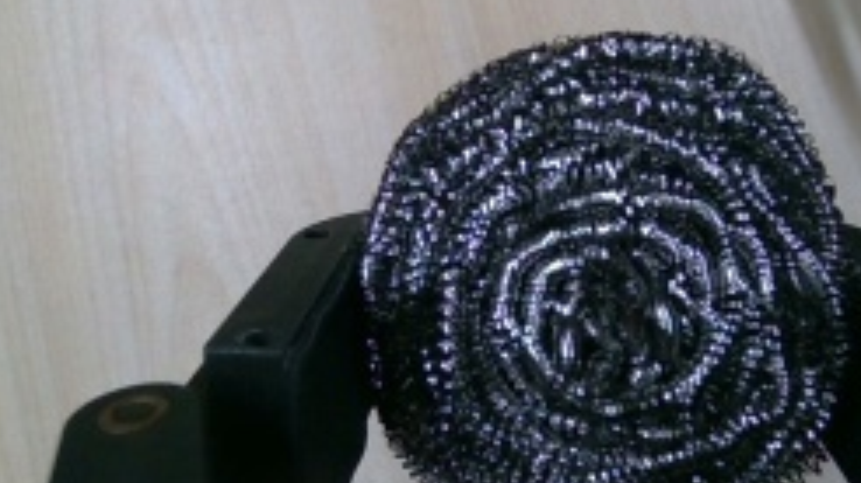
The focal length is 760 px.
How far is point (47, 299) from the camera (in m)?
0.17
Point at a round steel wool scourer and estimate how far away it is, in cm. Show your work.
Pixel: (607, 271)
Edges: (369, 319), (843, 274)
Size in the image = √((843 - 369)² + (319 - 274)²) = 476 px
Real size ≈ 4.4 cm
Distance from the camera = focal length · real size / size in the image = 760 · 4.4 / 476 = 7.0 cm
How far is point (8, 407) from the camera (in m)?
0.17
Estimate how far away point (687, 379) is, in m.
0.06
